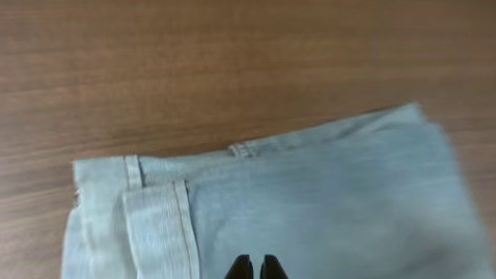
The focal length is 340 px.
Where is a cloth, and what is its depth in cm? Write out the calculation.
Location: (336, 196)
Edges: (69, 221), (479, 221)
Apparent span = 479 - 69 = 410 px
True span ~ 31.9 cm
Depth = focal length * true span / apparent span = 340 * 31.9 / 410 = 26.5 cm
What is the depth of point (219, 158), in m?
0.242
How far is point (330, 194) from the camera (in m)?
0.258
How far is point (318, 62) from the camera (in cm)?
27.8
